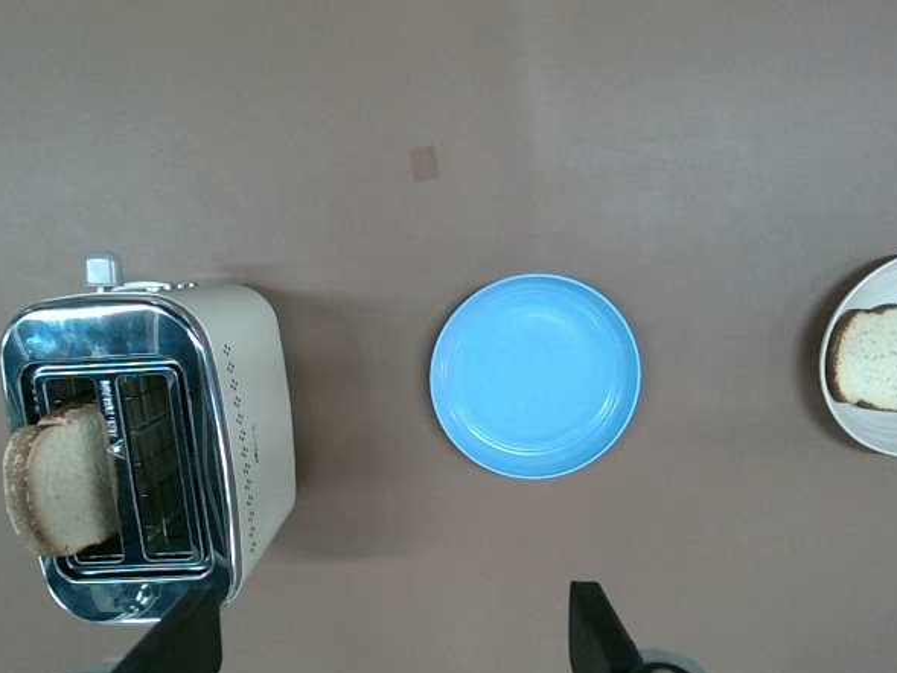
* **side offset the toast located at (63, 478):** 24 cm to the left
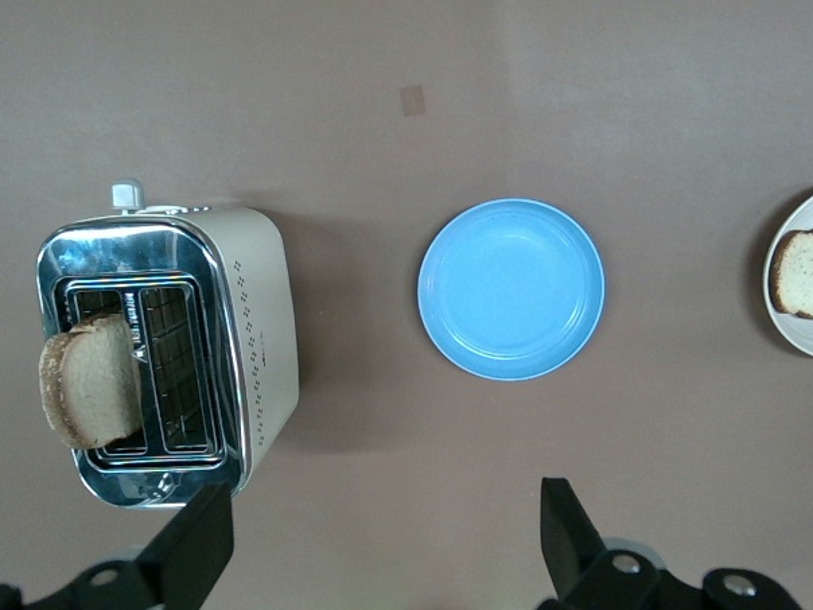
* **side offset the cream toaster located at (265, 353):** 13 cm to the left
